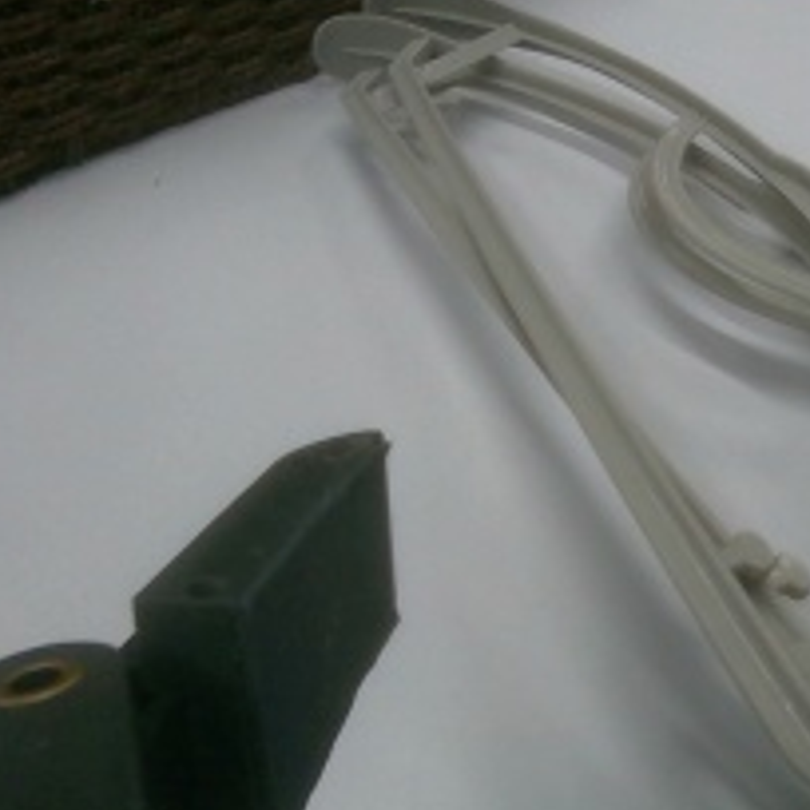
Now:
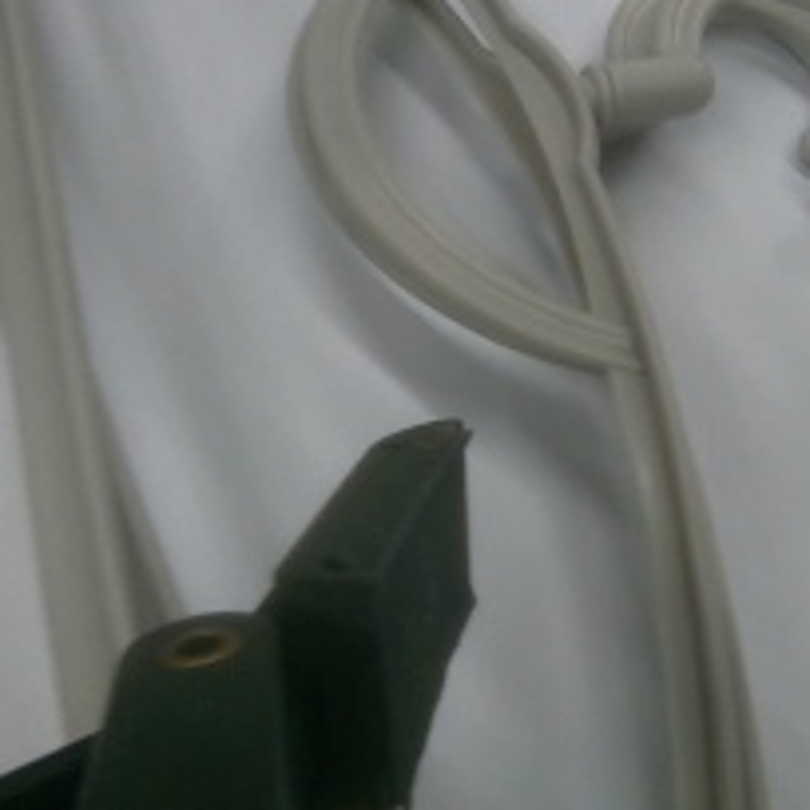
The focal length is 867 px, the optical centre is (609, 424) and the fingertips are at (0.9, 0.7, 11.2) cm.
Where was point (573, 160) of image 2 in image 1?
out of view
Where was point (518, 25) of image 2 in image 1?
[777, 159]
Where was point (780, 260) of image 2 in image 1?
out of view
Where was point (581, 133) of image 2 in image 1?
out of view
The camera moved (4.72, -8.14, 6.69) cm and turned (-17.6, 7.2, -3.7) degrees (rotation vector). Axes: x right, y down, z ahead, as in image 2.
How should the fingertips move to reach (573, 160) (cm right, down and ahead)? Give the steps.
Match in image 1: out of view, so can't triangulate
Depth by eye ≈ 16.6 cm
Right of the camera = (x − centre x) × depth ÷ focal length = (573 − 609) × 16.6 ÷ 867 = -0.7 cm
Down from the camera = (y − centre y) × depth ÷ focal length = (160 − 424) × 16.6 ÷ 867 = -5.1 cm
Offset = (right, down, depth) − fingertips = (-0.7, -5.1, 16.6) − (0.9, 0.7, 11.2) = (-1.6, -5.8, 5.4) cm
Between the fingers? no
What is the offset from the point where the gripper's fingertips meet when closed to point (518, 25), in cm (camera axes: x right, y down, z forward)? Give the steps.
Match in image 1: (777, 159)
Lens distortion: small
Without the rotation = (777, 159) rotated by (17.6, -7.2, 3.7) degrees = (711, -155)
Shift in x = 711 − 518 = 193 px
Pixels from centre = 711 − 609 = 102 px
Depth = (focal length × move right − pixels from centre × move ahead) ÷ shift = (867 × 4.72 − 102 × 6.69) ÷ 193 = (4092.24 − 682.38) ÷ 193 = 3409.86 ÷ 193 = 17.7 cm
Right of the camera = (x − centre x) × depth ÷ focal length = (518 − 609) × 17.7 ÷ 867 = -1.9 cm
Down from the camera = (y − centre y) × depth ÷ focal length = (25 − 424) × 17.7 ÷ 867 = -8.1 cm
Offset = (right, down, depth) − fingertips = (-1.9, -8.1, 17.7) − (0.9, 0.7, 11.2) = (-2.8, -8.8, 6.5) cm
Between the fingers? no
